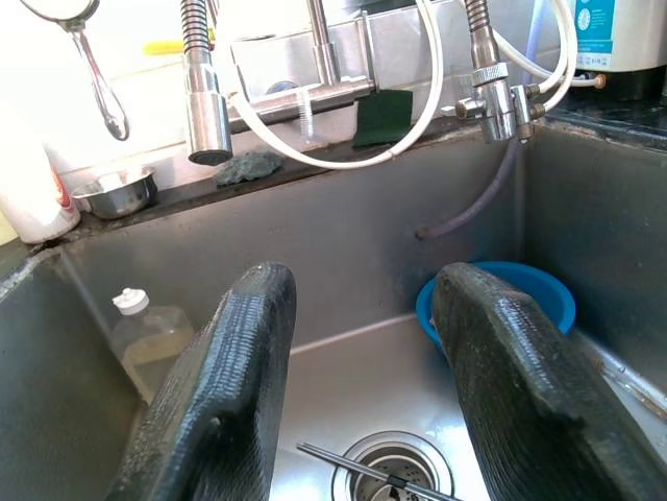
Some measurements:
depth of the plastic bottle at pixel 147,334
Depth: 0.435 meters.

Estimate depth: the drain at pixel 391,475.
0.392 meters, roughly.

Quick one: the spot at pixel 331,16 nearer the lens than the spot at pixel 630,270?
No

Is the spot at pixel 397,246 less than 0.7 meters away from where the picture was taken?
Yes

